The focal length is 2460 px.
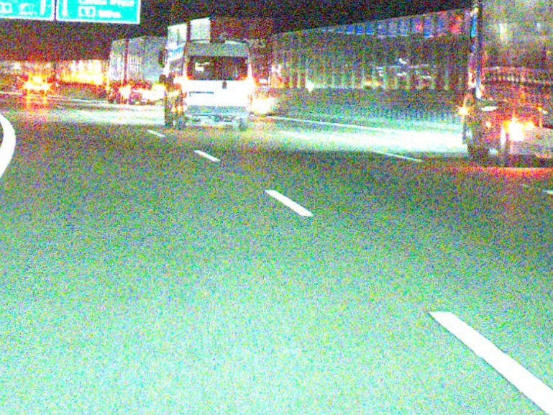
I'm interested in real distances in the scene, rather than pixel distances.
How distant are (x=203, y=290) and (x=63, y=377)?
516cm

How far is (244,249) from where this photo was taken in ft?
72.0

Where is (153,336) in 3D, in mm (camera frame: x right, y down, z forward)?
(-726, 758, 14543)

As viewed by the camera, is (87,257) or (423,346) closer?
(423,346)

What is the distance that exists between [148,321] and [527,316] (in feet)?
8.05

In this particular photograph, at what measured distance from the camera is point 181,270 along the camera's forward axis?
19.4 meters

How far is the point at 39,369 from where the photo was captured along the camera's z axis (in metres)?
13.0

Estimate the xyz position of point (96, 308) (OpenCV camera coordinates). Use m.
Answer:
(-1.19, 0.66, 16.23)

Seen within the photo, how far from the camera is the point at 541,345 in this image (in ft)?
46.4

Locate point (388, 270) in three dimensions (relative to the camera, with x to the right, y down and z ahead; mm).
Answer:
(884, 487, 19469)

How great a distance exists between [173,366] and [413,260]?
25.8 ft

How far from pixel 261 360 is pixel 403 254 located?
26.3 feet

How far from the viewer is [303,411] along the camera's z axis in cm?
1137

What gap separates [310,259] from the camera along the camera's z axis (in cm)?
2085

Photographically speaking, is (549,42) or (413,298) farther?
(549,42)

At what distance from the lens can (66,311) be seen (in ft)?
52.8

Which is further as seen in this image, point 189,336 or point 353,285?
point 353,285

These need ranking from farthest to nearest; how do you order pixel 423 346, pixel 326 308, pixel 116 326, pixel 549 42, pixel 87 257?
1. pixel 549 42
2. pixel 87 257
3. pixel 326 308
4. pixel 116 326
5. pixel 423 346

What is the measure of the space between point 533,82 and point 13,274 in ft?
78.1

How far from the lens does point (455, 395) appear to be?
1193cm

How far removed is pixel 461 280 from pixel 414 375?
5984 millimetres

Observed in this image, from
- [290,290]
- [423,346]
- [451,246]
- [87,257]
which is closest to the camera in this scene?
[423,346]

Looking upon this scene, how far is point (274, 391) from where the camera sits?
1208 cm
